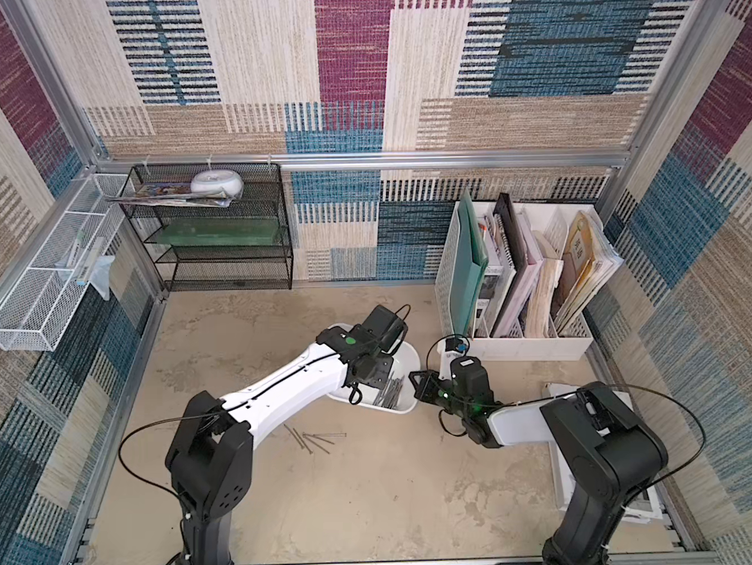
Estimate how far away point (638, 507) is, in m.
0.802
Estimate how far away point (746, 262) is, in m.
0.704
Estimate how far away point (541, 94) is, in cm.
86.8
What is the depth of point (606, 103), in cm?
88.6
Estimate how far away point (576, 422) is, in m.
0.527
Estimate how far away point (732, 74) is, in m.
0.724
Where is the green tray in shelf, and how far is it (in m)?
(221, 233), 0.963 m
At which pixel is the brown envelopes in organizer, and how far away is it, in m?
(591, 261), 0.907 m
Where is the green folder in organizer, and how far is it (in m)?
(469, 264), 0.835 m
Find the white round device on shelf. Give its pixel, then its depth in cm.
(225, 182), 89.9 cm
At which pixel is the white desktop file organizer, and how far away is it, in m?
(516, 282), 0.869 m
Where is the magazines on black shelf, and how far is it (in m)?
(218, 190), 0.804 m
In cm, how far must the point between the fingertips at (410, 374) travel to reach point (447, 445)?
17.2
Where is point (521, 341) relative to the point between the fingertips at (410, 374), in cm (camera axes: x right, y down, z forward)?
25.9, -7.6, 1.3
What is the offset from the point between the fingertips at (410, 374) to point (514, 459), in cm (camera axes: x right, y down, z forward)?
21.1, 17.2, -7.3
